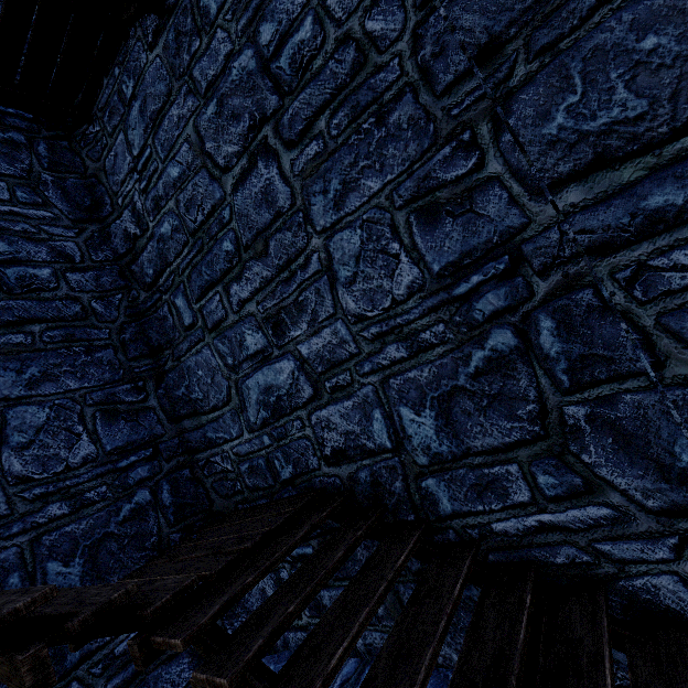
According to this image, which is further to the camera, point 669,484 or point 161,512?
point 161,512

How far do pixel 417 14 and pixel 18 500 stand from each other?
5.28 m

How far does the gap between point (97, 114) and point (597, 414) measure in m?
6.82

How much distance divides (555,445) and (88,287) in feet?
17.9

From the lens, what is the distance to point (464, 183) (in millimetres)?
2414

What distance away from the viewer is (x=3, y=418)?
11.5ft

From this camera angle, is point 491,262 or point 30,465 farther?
point 30,465

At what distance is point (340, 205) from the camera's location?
2974 millimetres

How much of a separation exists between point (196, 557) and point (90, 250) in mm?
4229

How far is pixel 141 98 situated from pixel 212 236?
2122 mm

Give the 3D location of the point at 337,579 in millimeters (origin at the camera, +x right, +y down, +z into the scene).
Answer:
(-60, 2376, 3563)

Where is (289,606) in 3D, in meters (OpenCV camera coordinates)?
(-0.33, 1.57, 2.10)

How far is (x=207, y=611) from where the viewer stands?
207 centimetres

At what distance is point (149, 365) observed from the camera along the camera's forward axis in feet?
15.4

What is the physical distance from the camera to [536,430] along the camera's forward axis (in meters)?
2.37

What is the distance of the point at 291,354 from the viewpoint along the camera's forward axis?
351 centimetres

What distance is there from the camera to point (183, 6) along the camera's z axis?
370cm

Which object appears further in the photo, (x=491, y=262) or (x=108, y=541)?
(x=108, y=541)

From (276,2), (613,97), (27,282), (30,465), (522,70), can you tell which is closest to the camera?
(613,97)

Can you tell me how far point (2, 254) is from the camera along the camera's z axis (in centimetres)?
407

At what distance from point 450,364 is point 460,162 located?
141cm

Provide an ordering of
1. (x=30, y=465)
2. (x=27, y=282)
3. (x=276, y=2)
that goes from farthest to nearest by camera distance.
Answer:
(x=27, y=282), (x=30, y=465), (x=276, y=2)

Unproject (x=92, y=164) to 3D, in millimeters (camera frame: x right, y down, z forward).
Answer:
(-3680, -2619, 5123)
